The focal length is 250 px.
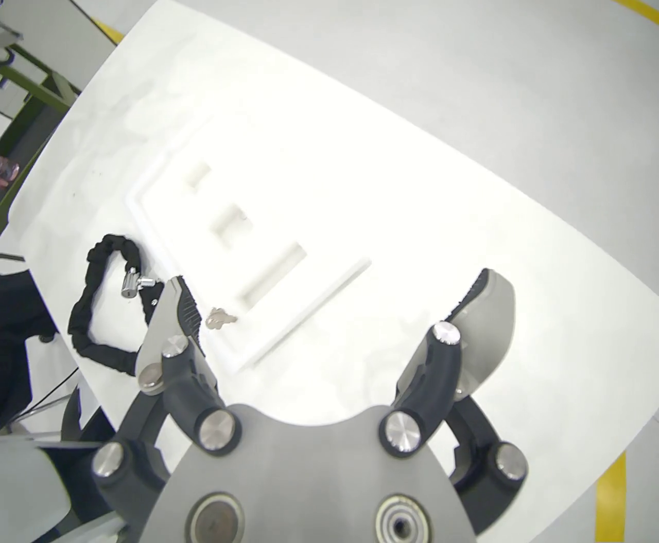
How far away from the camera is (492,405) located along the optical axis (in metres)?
0.23

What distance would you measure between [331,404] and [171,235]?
11.40 inches

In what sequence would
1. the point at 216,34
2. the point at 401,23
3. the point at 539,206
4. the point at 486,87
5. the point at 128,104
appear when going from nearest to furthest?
the point at 539,206, the point at 486,87, the point at 401,23, the point at 216,34, the point at 128,104

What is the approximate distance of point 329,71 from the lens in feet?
1.17

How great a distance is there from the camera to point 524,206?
24.3cm

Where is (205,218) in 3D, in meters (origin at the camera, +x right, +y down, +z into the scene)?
(-0.141, -0.061, 0.313)

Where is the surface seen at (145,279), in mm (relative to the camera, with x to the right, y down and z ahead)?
(-243, 19, 349)

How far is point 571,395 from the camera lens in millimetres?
213

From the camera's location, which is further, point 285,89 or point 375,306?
point 285,89

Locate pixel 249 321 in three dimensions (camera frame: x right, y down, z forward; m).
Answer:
(-0.074, 0.061, 0.275)

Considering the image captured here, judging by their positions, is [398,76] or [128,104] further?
[128,104]

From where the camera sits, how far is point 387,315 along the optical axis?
0.890 feet

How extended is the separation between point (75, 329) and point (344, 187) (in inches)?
18.09

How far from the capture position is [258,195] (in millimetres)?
296

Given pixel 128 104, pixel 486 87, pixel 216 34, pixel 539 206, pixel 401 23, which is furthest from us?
pixel 128 104

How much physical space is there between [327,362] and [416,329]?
4.27 inches

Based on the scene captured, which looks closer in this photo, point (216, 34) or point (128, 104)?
point (216, 34)

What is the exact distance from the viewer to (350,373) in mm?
276

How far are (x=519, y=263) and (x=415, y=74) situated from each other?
286 mm

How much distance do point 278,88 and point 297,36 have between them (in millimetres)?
136

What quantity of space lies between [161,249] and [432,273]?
13.10 inches

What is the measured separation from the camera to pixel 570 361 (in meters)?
0.22

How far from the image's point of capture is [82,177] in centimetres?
44.2
